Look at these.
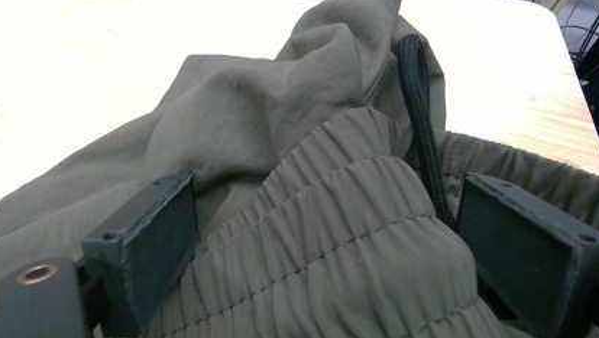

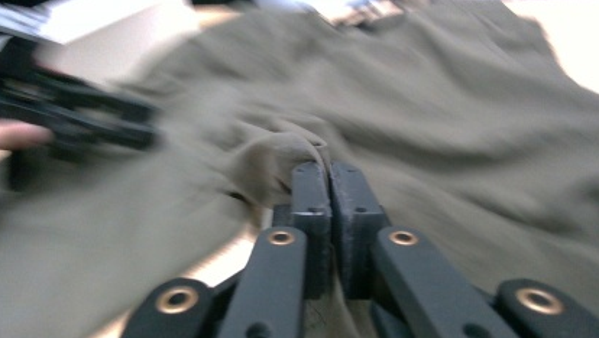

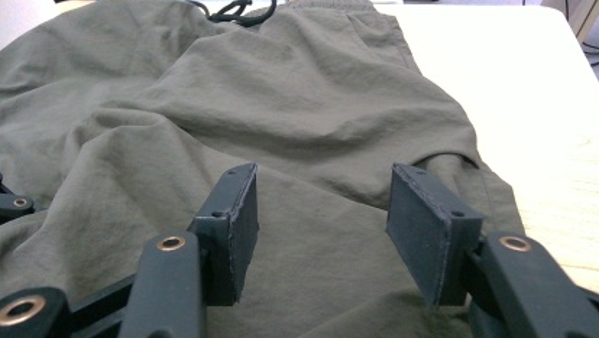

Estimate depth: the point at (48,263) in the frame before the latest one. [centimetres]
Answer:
Approximately 23.2 centimetres.
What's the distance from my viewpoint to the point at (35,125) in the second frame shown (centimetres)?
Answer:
Approximately 24.7 centimetres.
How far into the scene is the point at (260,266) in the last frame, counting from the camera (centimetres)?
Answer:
Roughly 15.7 centimetres.
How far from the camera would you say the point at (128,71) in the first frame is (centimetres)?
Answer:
Roughly 22.2 centimetres.
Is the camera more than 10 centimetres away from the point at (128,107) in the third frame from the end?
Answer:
Yes.
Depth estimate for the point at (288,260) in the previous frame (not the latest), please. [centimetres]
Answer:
Roughly 6.3 centimetres.
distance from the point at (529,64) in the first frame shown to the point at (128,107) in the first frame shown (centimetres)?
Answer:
That's roughly 31.6 centimetres.
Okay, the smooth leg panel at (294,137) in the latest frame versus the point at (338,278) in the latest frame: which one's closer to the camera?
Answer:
The point at (338,278) in the latest frame, I think.
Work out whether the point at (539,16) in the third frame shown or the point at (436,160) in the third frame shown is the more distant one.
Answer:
Probably the point at (539,16) in the third frame shown.
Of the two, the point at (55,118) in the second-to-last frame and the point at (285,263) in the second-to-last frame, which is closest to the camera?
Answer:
It's the point at (285,263) in the second-to-last frame.
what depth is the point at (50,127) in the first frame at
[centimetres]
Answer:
It's about 18.8 centimetres away.
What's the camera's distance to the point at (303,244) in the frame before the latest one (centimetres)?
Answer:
Estimated at 6.9 centimetres.
